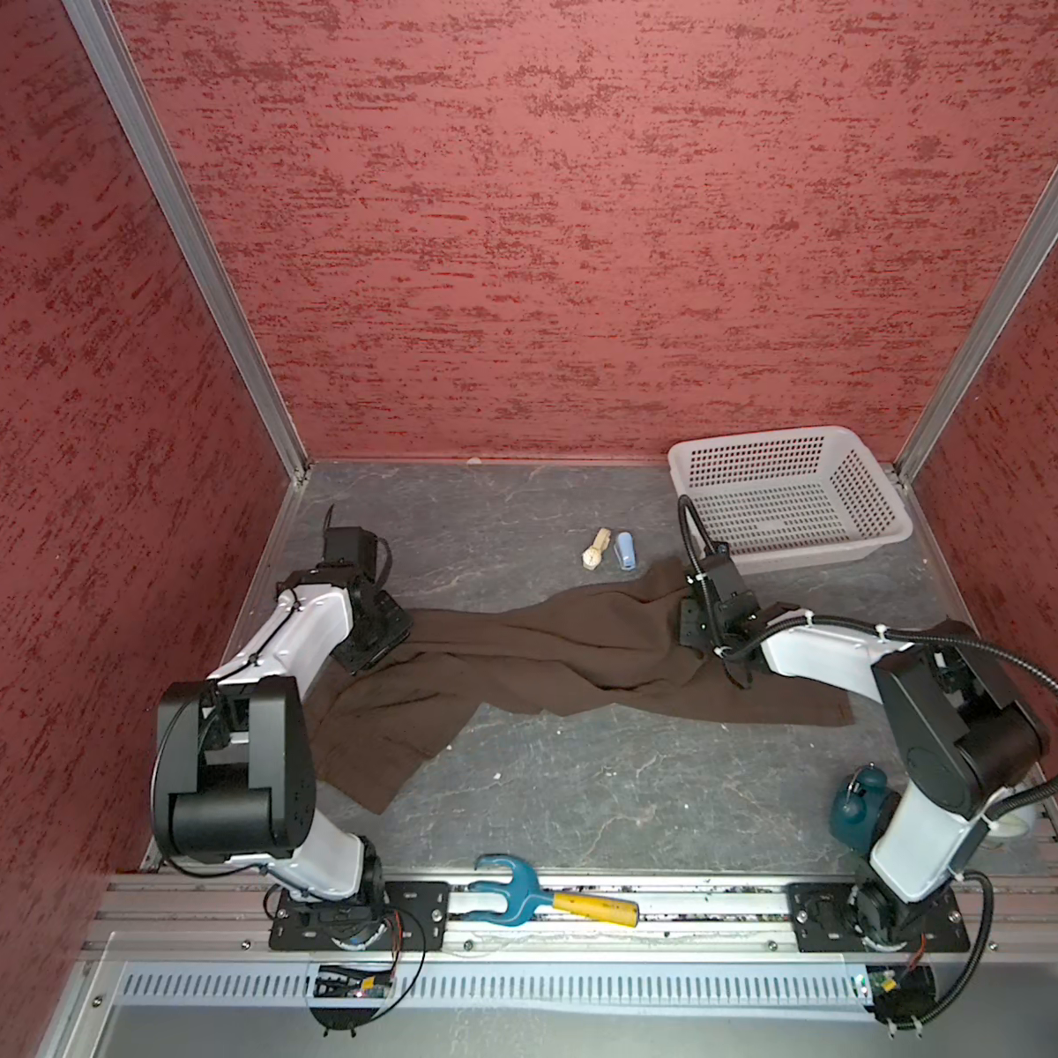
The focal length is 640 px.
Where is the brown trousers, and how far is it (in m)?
(614, 642), 0.964 m
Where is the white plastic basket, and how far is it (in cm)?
(781, 500), 117.9 cm
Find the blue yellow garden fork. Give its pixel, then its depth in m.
(523, 885), 0.770 m
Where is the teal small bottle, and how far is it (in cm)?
(854, 813), 76.1 cm
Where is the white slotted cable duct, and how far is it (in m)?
(636, 987), 0.715 m
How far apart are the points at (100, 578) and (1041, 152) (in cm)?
130.8
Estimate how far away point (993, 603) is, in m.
1.034
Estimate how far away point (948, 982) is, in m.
0.725
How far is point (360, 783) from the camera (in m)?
0.837
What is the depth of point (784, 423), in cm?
118.8
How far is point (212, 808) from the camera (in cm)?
45.3
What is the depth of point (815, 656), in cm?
63.3
